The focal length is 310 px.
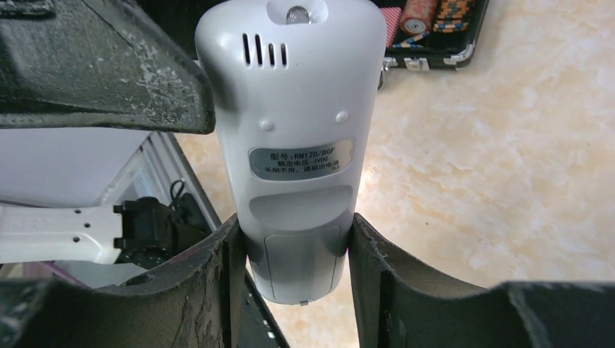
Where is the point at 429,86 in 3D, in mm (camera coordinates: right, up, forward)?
(157, 115, 403)

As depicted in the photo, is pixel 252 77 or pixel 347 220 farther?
pixel 347 220

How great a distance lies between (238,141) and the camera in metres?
0.081

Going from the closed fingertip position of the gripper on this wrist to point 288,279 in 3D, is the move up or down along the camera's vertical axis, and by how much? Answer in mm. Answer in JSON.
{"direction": "down", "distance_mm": 21}

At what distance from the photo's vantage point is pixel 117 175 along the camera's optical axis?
71.0 centimetres

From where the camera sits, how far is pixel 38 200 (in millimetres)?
639

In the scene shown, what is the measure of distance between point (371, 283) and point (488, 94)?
358 millimetres

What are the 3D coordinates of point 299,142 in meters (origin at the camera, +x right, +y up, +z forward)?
(-0.002, 0.008, 0.079)

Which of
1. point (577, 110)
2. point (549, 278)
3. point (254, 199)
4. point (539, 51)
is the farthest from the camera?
point (539, 51)

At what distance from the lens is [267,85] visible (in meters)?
0.068

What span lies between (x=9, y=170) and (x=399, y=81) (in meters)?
0.697

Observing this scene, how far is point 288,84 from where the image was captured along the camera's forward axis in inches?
2.70

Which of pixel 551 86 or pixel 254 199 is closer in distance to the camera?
pixel 254 199

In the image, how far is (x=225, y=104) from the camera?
7.4cm

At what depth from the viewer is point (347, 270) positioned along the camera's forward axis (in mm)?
396

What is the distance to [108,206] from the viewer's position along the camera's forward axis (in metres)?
0.401

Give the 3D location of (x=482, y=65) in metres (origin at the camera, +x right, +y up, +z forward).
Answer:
(0.212, 0.134, 0.377)

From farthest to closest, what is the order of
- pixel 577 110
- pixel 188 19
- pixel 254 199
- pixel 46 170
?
pixel 46 170, pixel 577 110, pixel 188 19, pixel 254 199

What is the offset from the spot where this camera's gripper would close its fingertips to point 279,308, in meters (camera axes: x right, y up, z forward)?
(-0.035, -0.161, 0.279)

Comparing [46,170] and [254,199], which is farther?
[46,170]

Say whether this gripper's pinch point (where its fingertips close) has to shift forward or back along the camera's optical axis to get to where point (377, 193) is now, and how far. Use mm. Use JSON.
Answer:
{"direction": "forward", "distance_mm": 252}

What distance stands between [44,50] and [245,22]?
42mm

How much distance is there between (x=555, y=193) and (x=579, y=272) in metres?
0.075

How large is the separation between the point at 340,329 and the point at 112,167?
23.70 inches

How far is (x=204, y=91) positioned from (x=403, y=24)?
413mm

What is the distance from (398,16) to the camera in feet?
1.393

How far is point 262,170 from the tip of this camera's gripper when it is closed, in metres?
0.068
